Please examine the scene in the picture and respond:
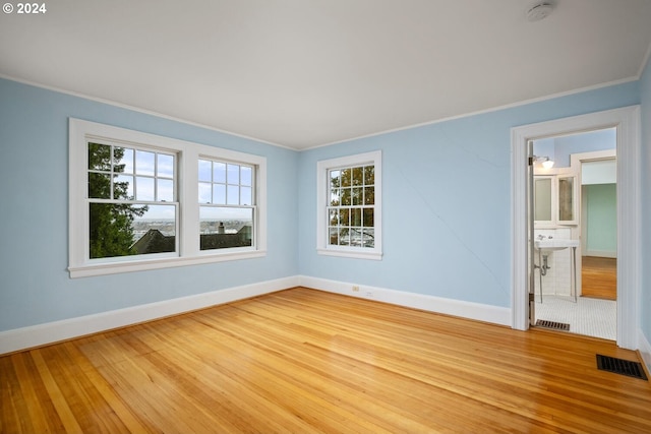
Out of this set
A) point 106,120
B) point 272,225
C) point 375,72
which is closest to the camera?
point 375,72

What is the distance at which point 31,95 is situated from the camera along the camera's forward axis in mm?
3016

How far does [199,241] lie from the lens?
4.40m

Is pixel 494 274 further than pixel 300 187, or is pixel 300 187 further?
pixel 300 187

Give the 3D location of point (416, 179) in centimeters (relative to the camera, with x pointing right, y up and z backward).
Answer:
(130, 54, -436)

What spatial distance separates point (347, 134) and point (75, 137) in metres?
3.45

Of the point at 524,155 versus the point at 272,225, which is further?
the point at 272,225

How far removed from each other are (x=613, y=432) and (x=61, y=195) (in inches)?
193

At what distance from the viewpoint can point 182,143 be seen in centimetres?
415

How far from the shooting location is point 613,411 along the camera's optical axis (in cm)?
199

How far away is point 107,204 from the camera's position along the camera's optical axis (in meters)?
3.59

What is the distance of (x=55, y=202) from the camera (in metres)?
3.15

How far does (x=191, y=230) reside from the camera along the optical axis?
4.26 meters

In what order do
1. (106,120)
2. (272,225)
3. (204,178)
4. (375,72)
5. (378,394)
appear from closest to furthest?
(378,394) → (375,72) → (106,120) → (204,178) → (272,225)

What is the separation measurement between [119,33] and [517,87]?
141 inches

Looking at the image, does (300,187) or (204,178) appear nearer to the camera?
(204,178)

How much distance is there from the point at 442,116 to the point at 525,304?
2485 mm

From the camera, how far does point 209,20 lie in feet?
6.79

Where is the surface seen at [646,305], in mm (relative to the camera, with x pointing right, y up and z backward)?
(2748, -758, -2609)

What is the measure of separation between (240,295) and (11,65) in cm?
363

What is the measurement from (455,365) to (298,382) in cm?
135

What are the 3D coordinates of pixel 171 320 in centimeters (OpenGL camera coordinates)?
(-194, -131, -384)

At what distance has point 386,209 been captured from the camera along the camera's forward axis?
15.3ft
